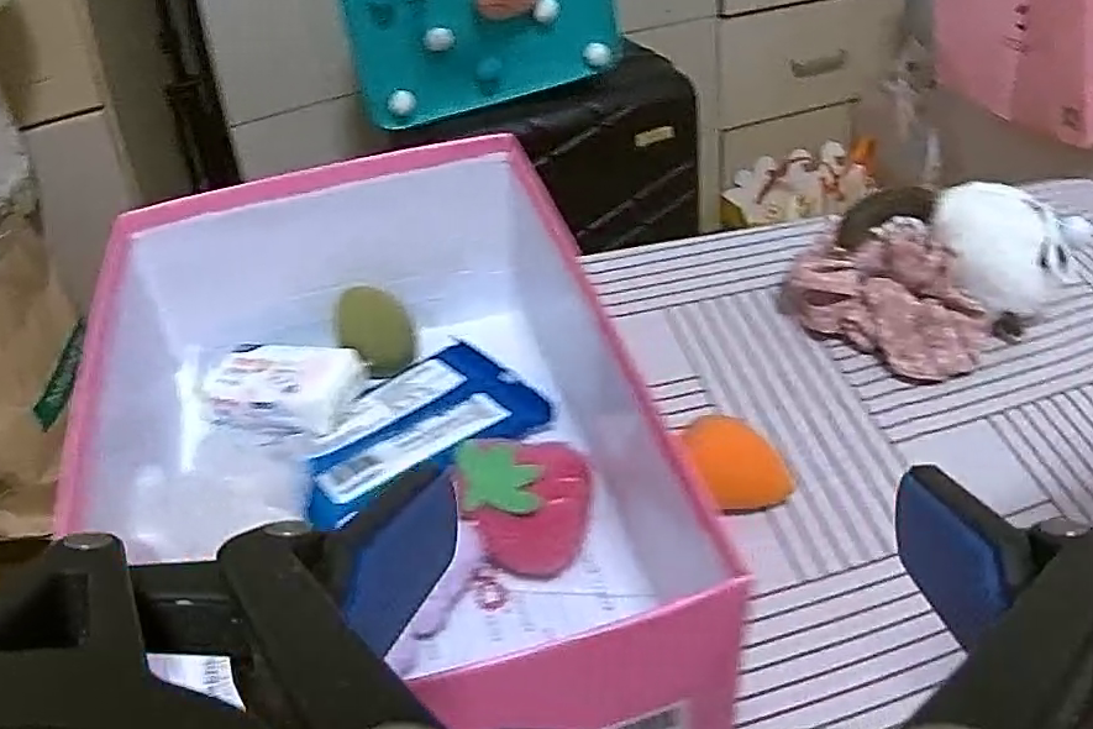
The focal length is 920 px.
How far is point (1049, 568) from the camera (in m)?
0.09
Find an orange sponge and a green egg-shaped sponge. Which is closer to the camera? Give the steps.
Orange sponge: at (740, 467), depth ≈ 37.8 cm
Green egg-shaped sponge: at (374, 325), depth ≈ 44.4 cm
Compare the depths: 37.8 < 44.4
Closer to the camera: orange sponge
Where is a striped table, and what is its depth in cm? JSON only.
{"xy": [1087, 441], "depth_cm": 41.7}
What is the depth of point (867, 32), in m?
1.43
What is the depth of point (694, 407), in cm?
44.6
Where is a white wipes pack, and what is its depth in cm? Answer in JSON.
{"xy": [278, 383], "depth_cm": 41.1}
